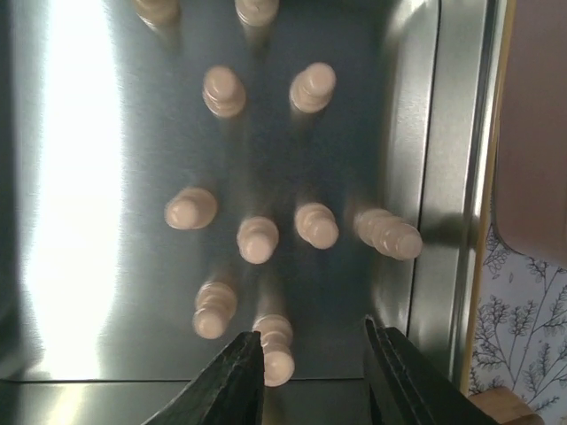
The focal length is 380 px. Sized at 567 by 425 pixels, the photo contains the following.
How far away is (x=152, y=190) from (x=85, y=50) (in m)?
0.056

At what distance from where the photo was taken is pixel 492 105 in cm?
11.0

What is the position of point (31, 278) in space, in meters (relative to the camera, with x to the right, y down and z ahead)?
(-0.098, 0.026, 0.155)

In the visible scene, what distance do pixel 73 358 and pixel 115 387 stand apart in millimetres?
21

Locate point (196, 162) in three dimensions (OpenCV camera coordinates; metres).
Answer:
(-0.034, -0.020, 0.154)

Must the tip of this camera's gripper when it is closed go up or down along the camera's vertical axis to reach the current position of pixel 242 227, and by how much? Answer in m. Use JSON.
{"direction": "up", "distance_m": 0.029}

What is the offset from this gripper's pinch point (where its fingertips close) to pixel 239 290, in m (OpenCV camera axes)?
(-0.028, -0.002, 0.066)

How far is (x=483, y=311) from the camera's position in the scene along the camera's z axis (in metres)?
0.172

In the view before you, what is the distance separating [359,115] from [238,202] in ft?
0.200

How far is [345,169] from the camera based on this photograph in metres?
0.157

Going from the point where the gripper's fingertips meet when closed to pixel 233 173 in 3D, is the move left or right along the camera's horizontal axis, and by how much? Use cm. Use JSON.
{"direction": "left", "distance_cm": 3.0}

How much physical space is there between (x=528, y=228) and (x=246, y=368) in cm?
12.6

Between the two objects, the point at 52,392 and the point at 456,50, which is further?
the point at 52,392

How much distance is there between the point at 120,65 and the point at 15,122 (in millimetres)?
44

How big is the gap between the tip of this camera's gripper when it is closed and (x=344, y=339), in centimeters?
7.6

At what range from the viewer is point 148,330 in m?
0.160

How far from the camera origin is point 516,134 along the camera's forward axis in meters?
0.147

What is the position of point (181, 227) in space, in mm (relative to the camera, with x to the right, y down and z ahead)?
(-34, 5, 130)

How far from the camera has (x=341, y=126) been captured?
155 millimetres

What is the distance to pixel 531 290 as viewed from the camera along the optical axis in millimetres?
172

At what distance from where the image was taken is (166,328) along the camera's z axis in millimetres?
161

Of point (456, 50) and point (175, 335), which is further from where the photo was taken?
point (175, 335)

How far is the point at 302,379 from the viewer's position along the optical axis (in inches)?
6.59

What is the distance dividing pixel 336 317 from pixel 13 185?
5.40 inches

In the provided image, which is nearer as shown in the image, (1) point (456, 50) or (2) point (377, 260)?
(1) point (456, 50)
